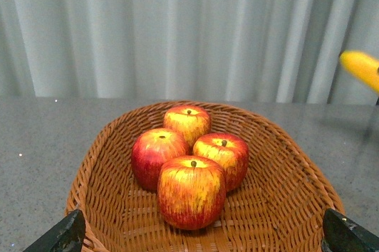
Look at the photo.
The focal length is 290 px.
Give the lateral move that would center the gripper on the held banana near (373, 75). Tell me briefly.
Approximately 26.9 cm to the right.

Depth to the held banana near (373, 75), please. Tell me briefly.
About 39.0 cm.

